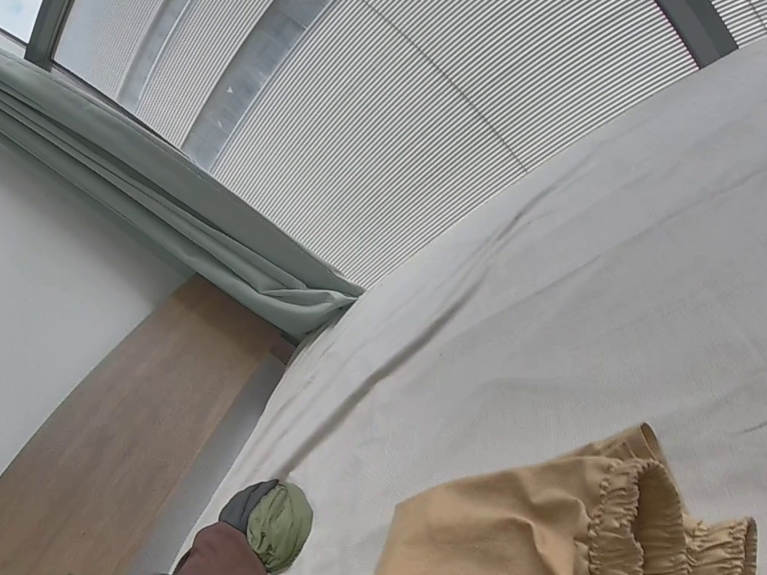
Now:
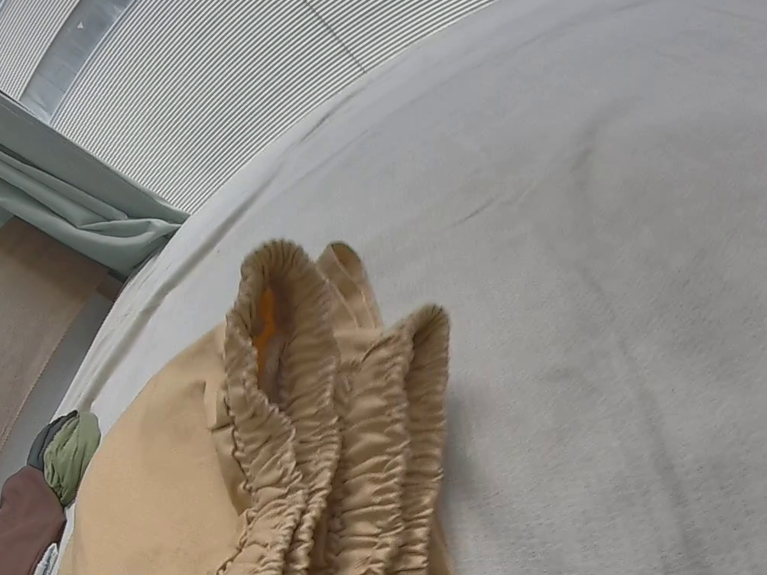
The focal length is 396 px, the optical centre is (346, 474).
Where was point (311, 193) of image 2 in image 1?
[554, 323]
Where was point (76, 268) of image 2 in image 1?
[254, 329]
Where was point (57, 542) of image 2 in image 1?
out of view
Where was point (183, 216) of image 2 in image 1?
[358, 290]
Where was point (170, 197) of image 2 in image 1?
[343, 269]
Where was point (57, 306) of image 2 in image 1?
[235, 363]
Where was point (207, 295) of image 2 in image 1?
[444, 403]
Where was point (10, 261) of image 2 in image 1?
[192, 315]
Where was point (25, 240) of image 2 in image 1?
[206, 297]
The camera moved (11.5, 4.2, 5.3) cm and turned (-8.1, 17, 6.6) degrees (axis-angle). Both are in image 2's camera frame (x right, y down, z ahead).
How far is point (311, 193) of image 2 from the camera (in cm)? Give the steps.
Match in image 1: (554, 323)
Lens distortion: too large to triangulate
Estimated depth: about 33.4 cm
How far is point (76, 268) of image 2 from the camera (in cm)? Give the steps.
Match in image 1: (254, 329)
Lens distortion: too large to triangulate
Estimated depth: about 106.8 cm
